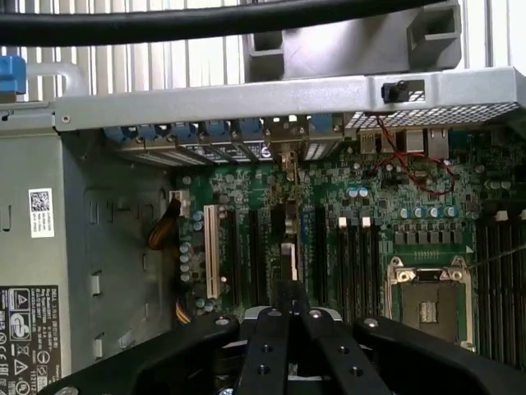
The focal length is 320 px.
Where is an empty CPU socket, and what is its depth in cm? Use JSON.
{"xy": [429, 306], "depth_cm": 29.2}
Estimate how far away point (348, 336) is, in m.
0.095
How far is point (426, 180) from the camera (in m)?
0.291
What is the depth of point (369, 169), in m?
0.297
